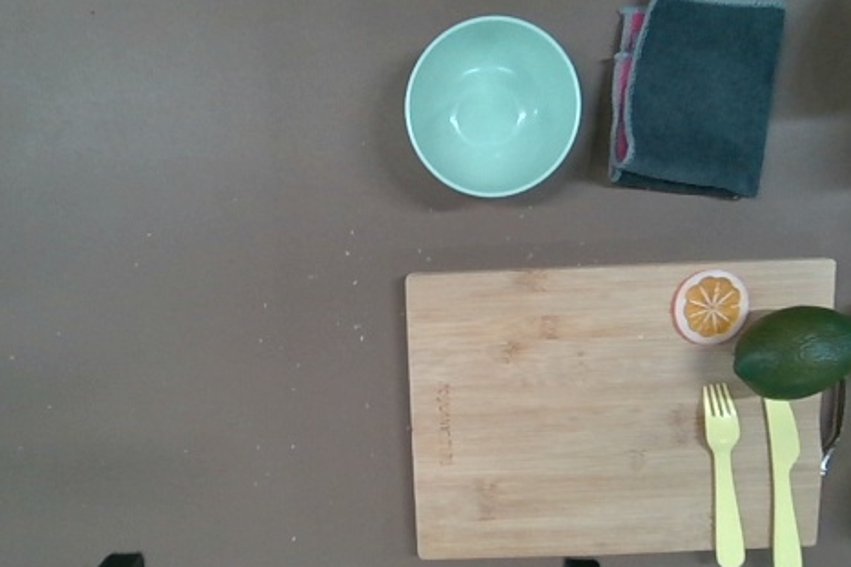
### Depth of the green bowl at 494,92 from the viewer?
51.5 centimetres

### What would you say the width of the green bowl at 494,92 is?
12.0 centimetres

